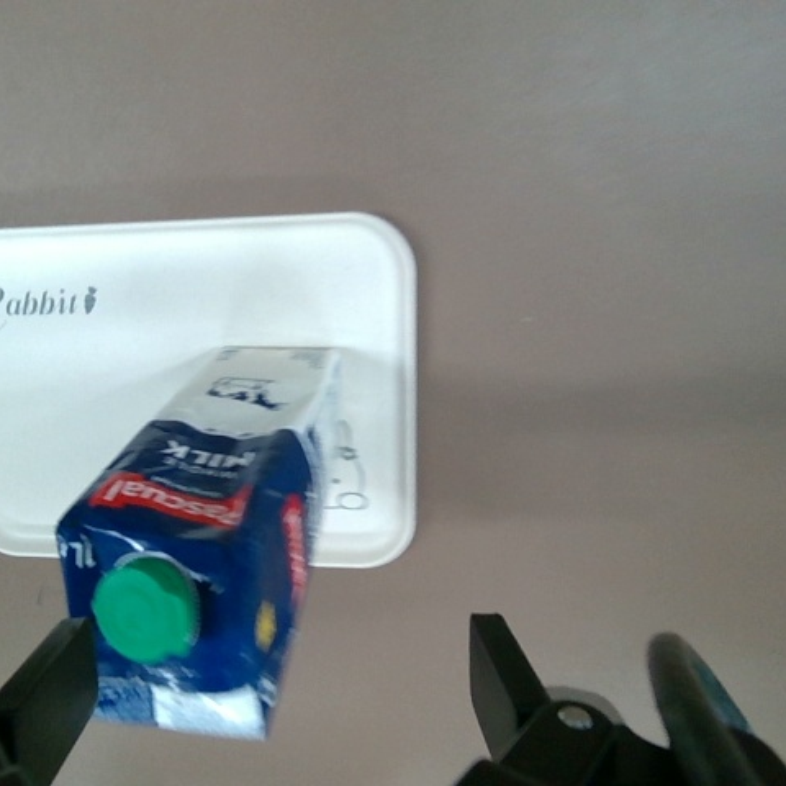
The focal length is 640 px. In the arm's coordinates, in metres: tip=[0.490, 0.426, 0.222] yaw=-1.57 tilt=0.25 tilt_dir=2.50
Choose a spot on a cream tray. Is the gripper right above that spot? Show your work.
Cream tray: at (126, 328)
Where the gripper would land: (360, 379)
Error right in the picture ≈ -0.140 m
Error up in the picture ≈ 0.028 m
Picture right, in the arm's axes = (cos(yaw), sin(yaw)) = (cos(-1.57), sin(-1.57)) = (0.001, -1.000)
Picture up, in the arm's axes = (-sin(yaw), cos(yaw)) = (1.000, 0.001)
Move = error right * picture right + error up * picture up = -0.140 * (0.001, -1.000) + 0.028 * (1.000, 0.001) = (0.028, 0.140) m
Goal = tip + move = (0.490, 0.426) + (0.028, 0.140) = (0.518, 0.566) m
Length of the move = sqrt(0.028^2 + 0.140^2) = 0.143 m
Lined up (within 0.02 m)? 0.143 >= 0.02, so no
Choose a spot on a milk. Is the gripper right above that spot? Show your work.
Milk: at (208, 542)
Where the gripper would land: (360, 379)
Error right in the picture ≈ -0.028 m
Error up in the picture ≈ 0.006 m (measured in the arm's xy plane; from this camera angle, the point appears below the landing spot)
Picture right, in the arm's axes = (cos(yaw), sin(yaw)) = (cos(-1.57), sin(-1.57)) = (0.001, -1.000)
Picture up, in the arm's axes = (-sin(yaw), cos(yaw)) = (1.000, 0.001)
Move = error right * picture right + error up * picture up = -0.028 * (0.001, -1.000) + 0.006 * (1.000, 0.001) = (0.006, 0.028) m
Goal = tip + move = (0.490, 0.426) + (0.006, 0.028) = (0.496, 0.454) m
Length of the move = sqrt(0.006^2 + 0.028^2) = 0.029 m
Lined up (within 0.02 m)? 0.029 >= 0.02, so no
